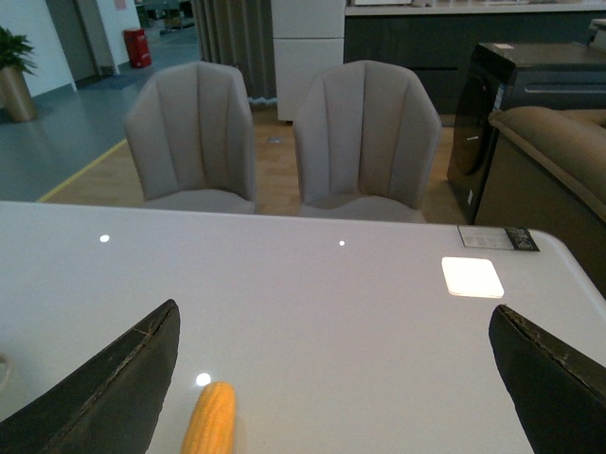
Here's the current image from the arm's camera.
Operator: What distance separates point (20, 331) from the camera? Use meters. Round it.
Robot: Approximately 0.55 m.
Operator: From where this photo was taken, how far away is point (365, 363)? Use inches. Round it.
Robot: Approximately 20 in.
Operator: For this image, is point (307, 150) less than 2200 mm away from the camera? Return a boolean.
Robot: True
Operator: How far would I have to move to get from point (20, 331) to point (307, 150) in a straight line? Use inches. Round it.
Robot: Approximately 37 in.
